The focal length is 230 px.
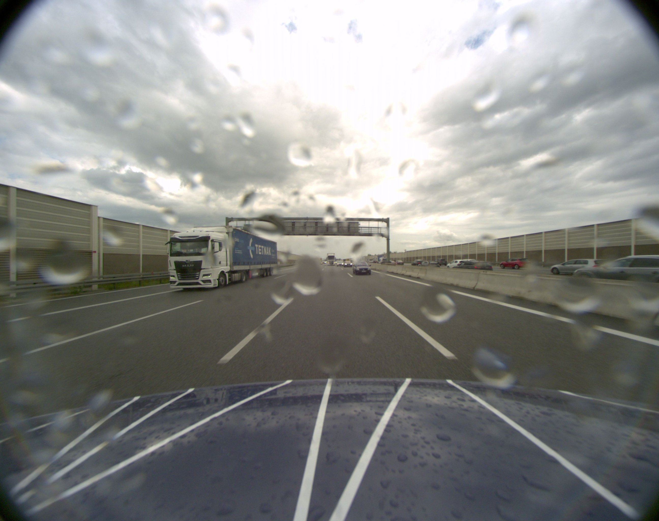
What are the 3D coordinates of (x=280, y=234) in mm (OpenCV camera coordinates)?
(-8248, -4636, 37672)

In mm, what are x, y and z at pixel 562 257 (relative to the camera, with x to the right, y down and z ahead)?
(35217, -830, 35222)

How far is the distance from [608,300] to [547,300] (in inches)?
64.4

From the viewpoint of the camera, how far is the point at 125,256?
71.5ft

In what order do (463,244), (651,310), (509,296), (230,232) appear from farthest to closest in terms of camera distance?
(463,244) → (230,232) → (509,296) → (651,310)

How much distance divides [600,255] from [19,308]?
51.9 meters

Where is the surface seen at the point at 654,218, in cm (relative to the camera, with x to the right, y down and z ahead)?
(3462, -473, 2476)

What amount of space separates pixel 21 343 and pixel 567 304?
1387cm

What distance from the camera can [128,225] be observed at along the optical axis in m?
22.1

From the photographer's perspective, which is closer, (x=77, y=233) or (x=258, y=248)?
(x=77, y=233)

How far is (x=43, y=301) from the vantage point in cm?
1117

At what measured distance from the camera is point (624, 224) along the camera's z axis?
27.4 m

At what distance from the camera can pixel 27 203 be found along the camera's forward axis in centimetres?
1209

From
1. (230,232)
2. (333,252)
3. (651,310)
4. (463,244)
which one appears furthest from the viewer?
(333,252)

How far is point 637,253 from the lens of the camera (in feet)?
85.2

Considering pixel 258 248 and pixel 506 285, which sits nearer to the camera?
pixel 506 285

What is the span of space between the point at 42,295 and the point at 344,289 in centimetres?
1658

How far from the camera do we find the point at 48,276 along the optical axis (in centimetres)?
1284

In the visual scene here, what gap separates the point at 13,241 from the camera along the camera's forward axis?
37.6 feet

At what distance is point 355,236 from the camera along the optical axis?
38.0 meters

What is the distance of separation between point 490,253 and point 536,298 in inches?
2148

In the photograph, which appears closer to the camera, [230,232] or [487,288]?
[487,288]

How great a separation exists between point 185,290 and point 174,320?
8742 millimetres
